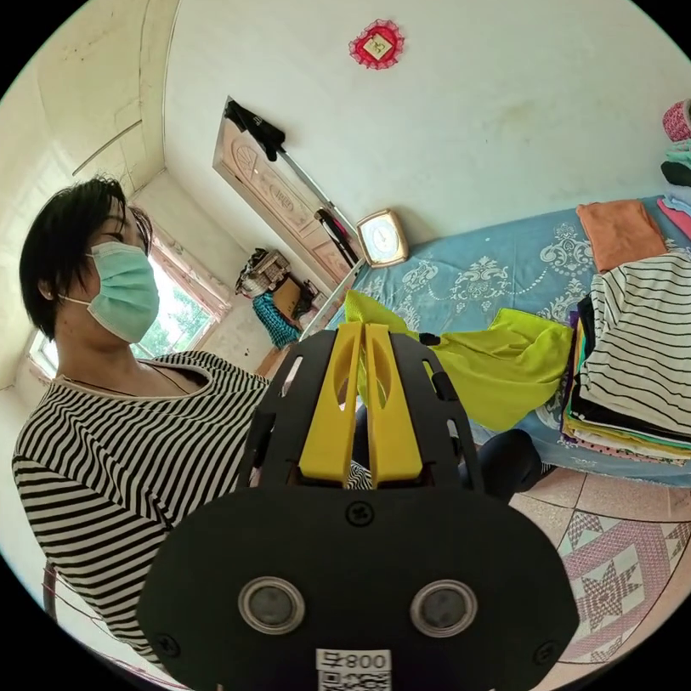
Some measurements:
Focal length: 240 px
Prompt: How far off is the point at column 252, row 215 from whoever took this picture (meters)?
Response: 2.59 m

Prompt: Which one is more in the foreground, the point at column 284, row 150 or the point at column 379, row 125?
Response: the point at column 379, row 125

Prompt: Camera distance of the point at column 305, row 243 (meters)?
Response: 2.67 m

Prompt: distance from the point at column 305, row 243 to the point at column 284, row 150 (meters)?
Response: 1.24 m

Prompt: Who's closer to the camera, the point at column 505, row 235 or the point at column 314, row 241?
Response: the point at column 505, row 235

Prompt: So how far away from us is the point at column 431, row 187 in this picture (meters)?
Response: 1.15 m

